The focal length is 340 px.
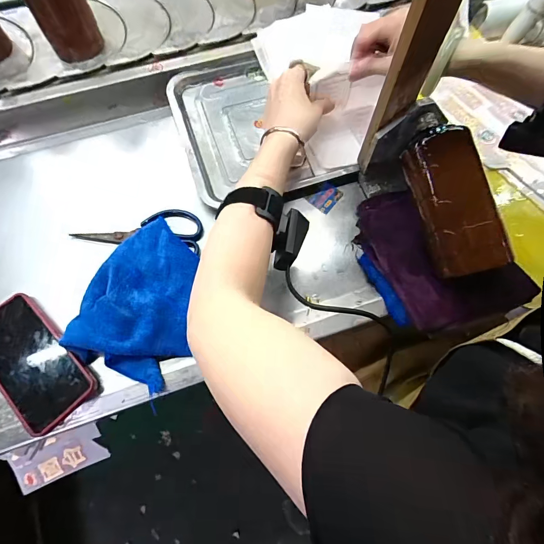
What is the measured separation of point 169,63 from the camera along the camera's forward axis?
54.0 cm

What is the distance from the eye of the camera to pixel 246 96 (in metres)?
0.56

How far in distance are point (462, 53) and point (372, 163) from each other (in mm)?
151

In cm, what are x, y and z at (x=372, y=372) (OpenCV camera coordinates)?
(14.7, 14.6, 50.2)

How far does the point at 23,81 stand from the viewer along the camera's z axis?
542mm

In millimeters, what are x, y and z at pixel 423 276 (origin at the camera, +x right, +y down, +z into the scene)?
(180, 6, 411)

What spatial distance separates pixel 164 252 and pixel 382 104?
12.73 inches

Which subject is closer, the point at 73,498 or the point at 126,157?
the point at 126,157

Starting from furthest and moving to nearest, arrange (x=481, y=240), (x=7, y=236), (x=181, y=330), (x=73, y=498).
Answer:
(x=73, y=498) > (x=7, y=236) > (x=181, y=330) > (x=481, y=240)

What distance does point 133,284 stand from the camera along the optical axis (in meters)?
0.44

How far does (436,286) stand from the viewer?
1.329 ft

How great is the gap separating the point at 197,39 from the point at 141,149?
0.21 m

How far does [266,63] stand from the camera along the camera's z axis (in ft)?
1.98

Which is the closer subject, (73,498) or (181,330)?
(181,330)

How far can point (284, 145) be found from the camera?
385 millimetres

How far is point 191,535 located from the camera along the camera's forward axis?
37.66 inches

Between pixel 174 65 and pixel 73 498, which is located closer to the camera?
pixel 174 65

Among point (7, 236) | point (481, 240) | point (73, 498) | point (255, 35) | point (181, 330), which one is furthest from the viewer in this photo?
point (73, 498)

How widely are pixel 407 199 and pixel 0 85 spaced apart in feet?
2.12

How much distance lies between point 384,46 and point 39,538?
49.01 inches

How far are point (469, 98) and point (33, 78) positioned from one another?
0.71 meters

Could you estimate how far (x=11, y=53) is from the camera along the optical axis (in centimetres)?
56.9

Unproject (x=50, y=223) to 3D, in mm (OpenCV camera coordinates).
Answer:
(-335, -73, 520)
